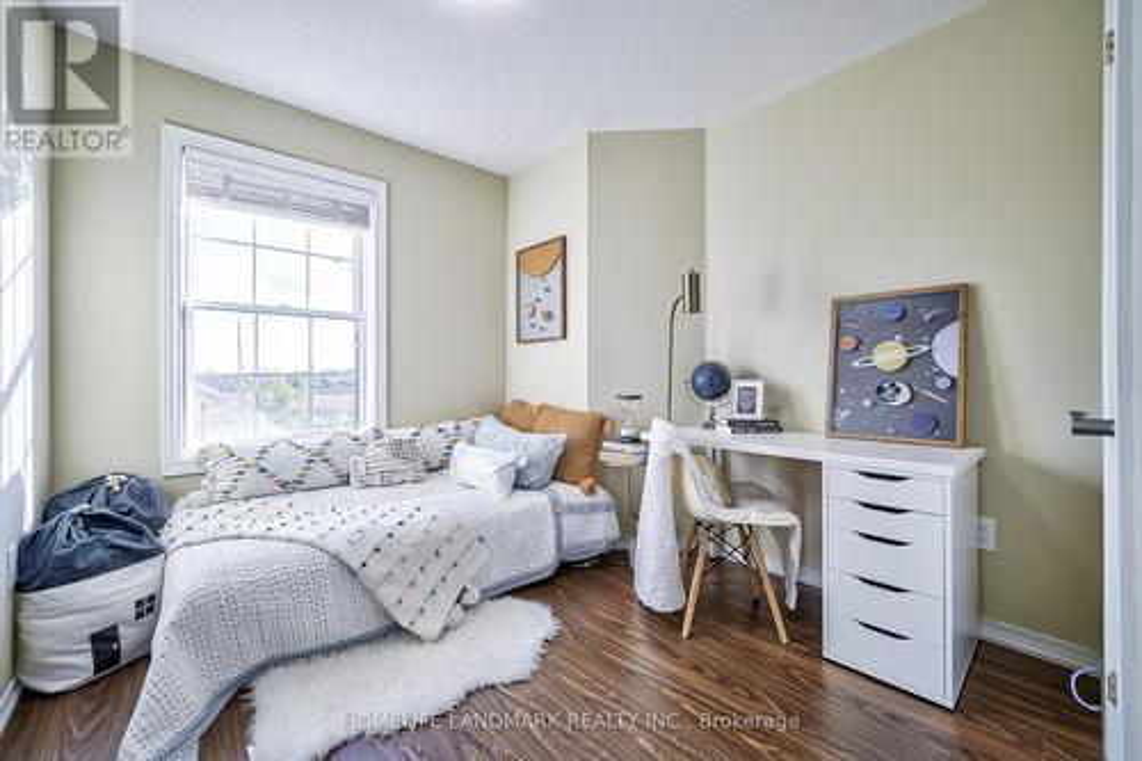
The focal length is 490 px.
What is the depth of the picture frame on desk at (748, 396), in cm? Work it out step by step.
Edges: (748, 378), (748, 419)
True size ≈ 22.3 cm
Apparent size = 419 - 378 = 41 px
Depth = focal length · true size / apparent size = 490 · 22.3 / 41 = 266.5 cm
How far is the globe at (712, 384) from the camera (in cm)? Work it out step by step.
Edges: (688, 381), (732, 381)
True size ≈ 23.2 cm
Apparent size = 732 - 688 = 44 px
Depth = focal length · true size / apparent size = 490 · 23.2 / 44 = 258.4 cm
